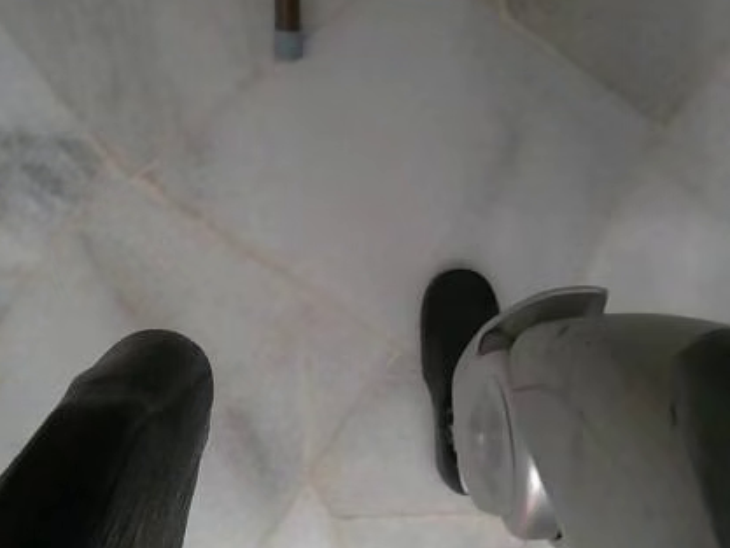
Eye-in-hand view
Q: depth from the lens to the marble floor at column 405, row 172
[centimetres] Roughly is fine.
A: about 59 cm
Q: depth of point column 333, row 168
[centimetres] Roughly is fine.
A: about 59 cm
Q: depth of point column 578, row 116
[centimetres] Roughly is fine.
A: about 58 cm
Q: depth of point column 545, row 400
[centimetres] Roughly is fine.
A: about 21 cm
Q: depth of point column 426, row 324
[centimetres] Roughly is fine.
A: about 58 cm
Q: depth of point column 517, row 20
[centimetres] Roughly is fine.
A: about 58 cm
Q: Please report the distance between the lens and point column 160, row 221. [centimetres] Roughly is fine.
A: about 59 cm
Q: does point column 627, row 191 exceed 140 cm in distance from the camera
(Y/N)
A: N
